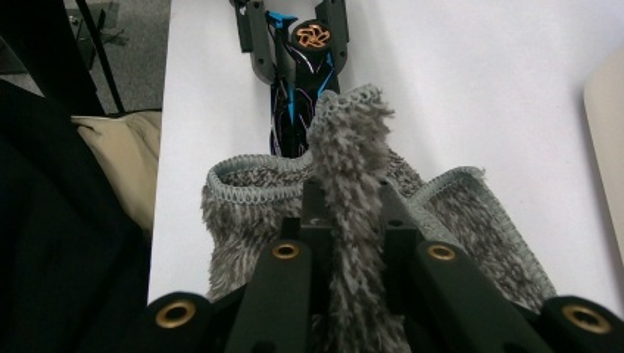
The cloth at pixel column 353, row 138 to the point at column 147, row 96, how far? [cm] Answer: 114.7 centimeters
The point at column 211, row 72 and the point at column 172, row 43: distance? [cm] Answer: 4.3 centimeters
For this image, determine the depth of the cloth at pixel column 353, row 138. [cm] Answer: 8.7 centimeters
I need to know which is nearer the camera, the point at column 128, row 27 or the point at column 227, row 287. Answer: The point at column 227, row 287
How far off is the point at column 227, row 287 from the point at column 536, row 222? [cm] Answer: 18.6 centimeters
Estimate how far from the lens the point at column 211, row 72 is. [cm] Answer: 23.0 centimeters
